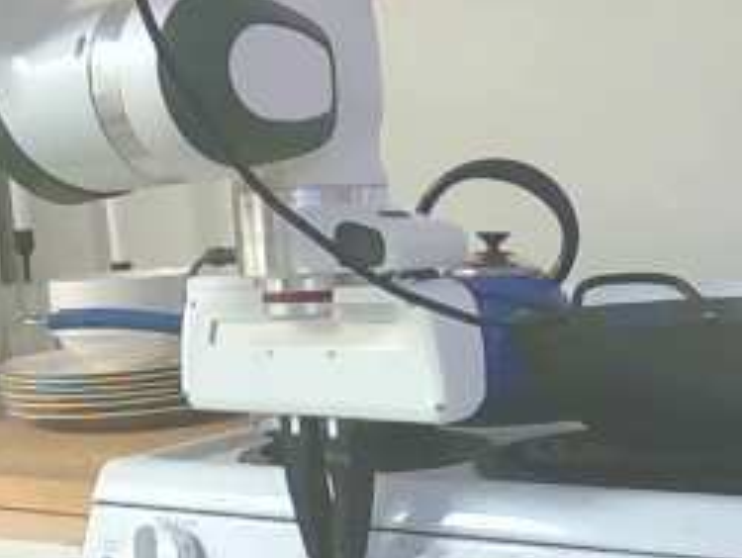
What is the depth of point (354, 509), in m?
0.66
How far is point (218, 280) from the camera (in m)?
0.70
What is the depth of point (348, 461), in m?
0.65
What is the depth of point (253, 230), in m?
0.62
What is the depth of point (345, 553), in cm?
66.4
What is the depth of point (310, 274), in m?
0.61
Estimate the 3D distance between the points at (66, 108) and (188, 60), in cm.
7.6
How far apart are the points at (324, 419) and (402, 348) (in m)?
0.07
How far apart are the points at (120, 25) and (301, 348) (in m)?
0.20
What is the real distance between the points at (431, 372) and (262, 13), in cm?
19.0
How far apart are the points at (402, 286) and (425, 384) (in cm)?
5.1
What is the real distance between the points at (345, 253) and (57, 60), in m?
0.16
